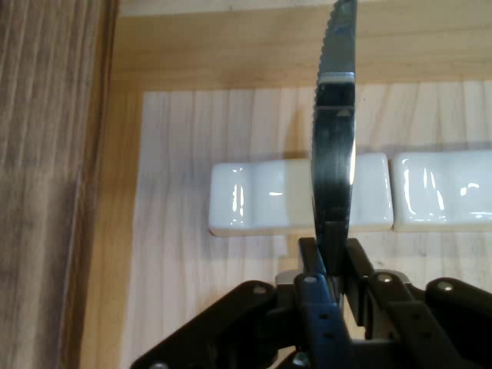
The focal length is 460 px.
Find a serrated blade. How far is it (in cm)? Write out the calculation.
Location: (334, 123)
Edges: (313, 137), (354, 137)
Apparent size = 354 - 313 = 41 px
Actual size ≈ 1.4 cm
Distance from the camera = focal length · actual size / apparent size = 460 · 1.4 / 41 = 15.7 cm
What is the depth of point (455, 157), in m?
0.276
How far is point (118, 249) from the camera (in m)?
0.321
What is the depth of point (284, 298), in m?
0.140
